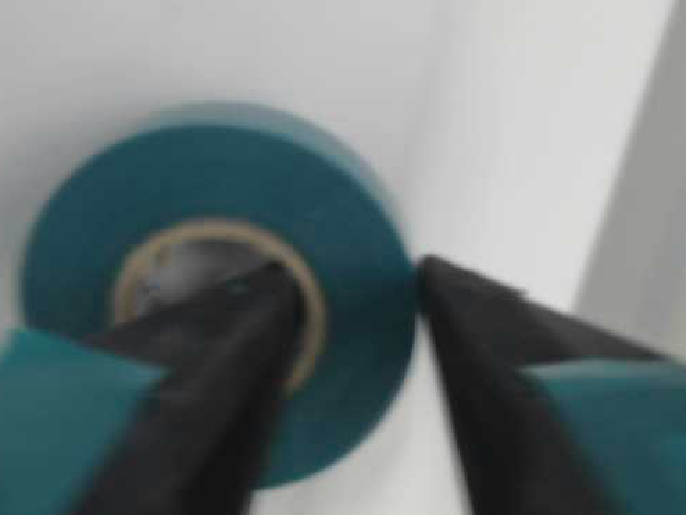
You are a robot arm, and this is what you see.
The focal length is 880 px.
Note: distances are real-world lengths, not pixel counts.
Distance (the spot at column 422, row 297, the spot at column 435, row 85) = 4.3 cm
the spot at column 39, row 24 / the spot at column 189, row 71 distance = 2.9 cm
distance the spot at column 472, row 20 to the spot at column 461, row 79 = 1.1 cm
the spot at column 39, row 24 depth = 16.3 cm
the spot at column 472, row 20 observed depth = 16.2 cm
